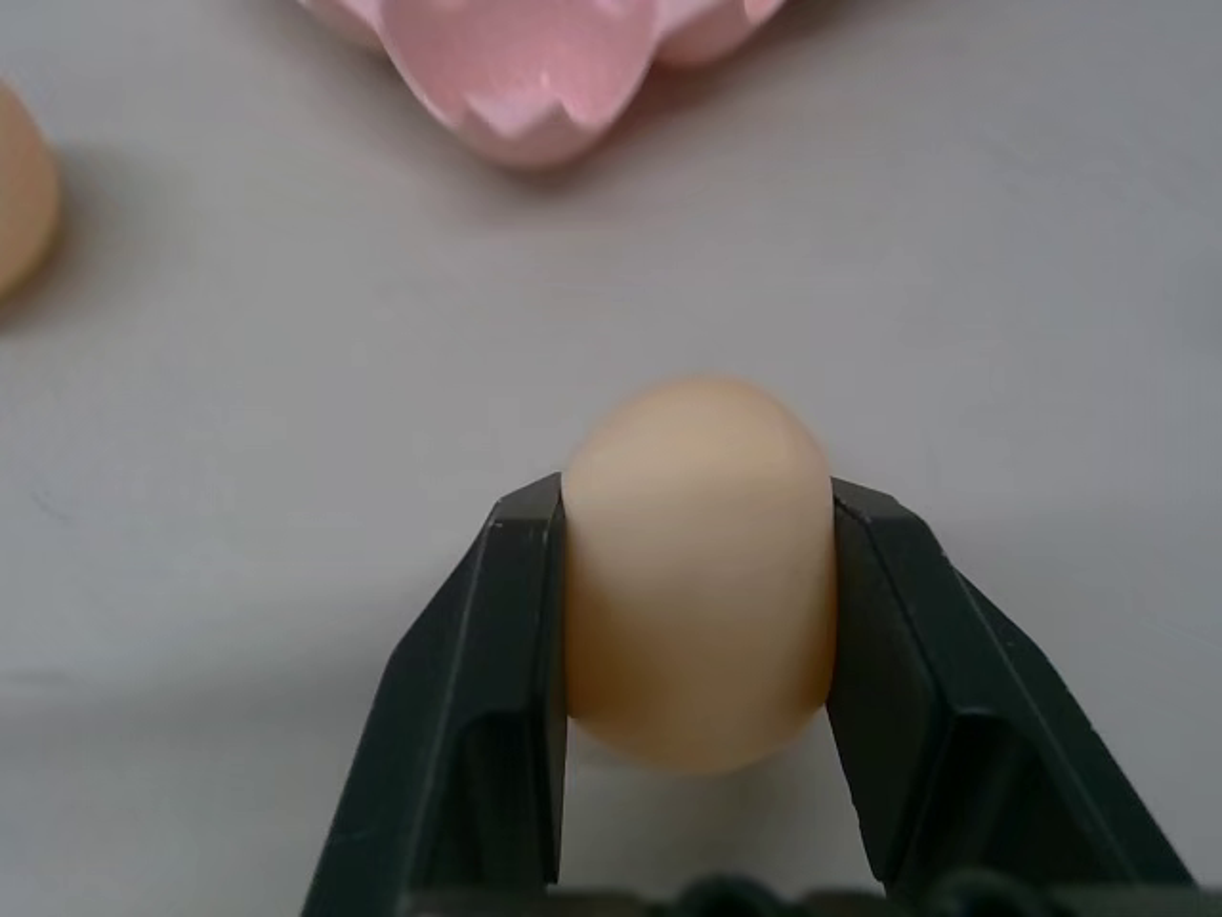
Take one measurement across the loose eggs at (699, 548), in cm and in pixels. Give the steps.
Real size ≈ 4.5 cm
Opposite edges: (696, 379), (705, 772)
Apparent size = √((705 - 696)² + (772 - 379)²) = 393 px
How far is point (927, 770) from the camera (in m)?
0.065
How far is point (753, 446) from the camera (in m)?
0.082
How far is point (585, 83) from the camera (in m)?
0.157
